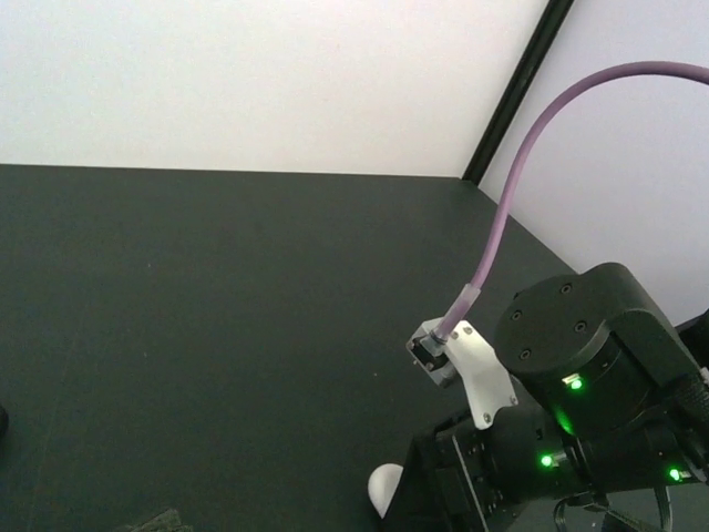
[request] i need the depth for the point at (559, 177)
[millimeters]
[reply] 834 mm.
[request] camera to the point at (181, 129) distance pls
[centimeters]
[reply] 63.4 cm.
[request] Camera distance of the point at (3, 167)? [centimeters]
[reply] 54.1 cm.
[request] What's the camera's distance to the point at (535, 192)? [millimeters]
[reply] 876 mm.
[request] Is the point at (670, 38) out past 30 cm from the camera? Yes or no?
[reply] Yes.
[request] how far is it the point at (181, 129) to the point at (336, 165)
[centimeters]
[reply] 25.2 cm.
